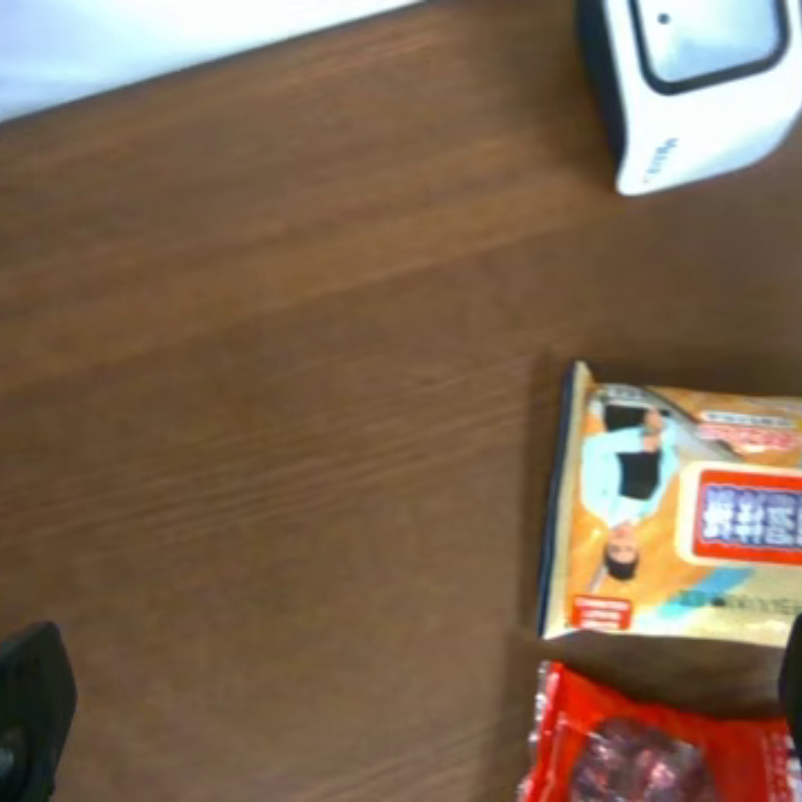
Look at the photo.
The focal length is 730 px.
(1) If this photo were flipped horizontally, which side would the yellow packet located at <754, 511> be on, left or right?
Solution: Left
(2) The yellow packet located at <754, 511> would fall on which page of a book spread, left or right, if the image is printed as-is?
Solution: Right
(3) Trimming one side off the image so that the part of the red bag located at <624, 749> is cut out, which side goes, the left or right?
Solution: Right
